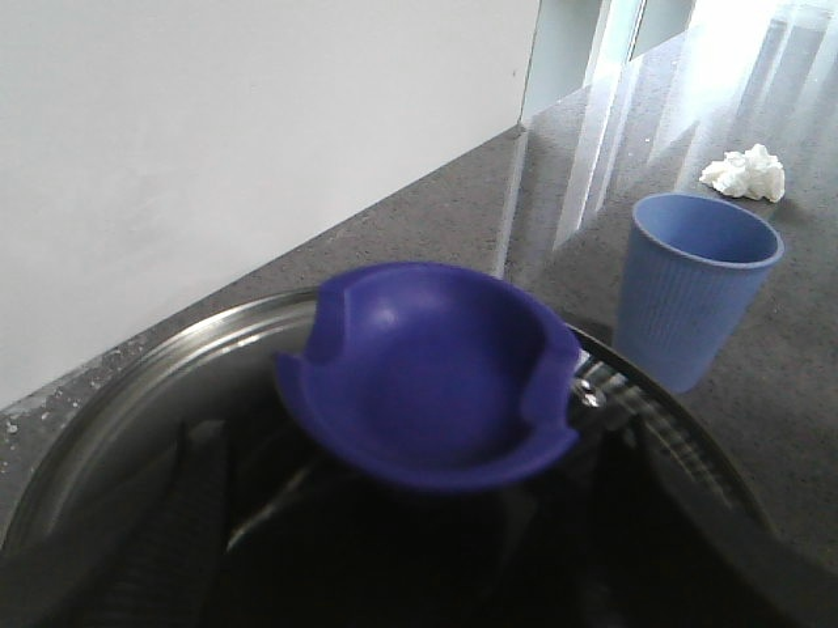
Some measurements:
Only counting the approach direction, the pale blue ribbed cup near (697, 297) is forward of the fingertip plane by 9.1 inches.
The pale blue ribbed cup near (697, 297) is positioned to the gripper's right.
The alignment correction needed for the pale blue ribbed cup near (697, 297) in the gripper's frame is 6.1 inches right and 2.3 inches down.
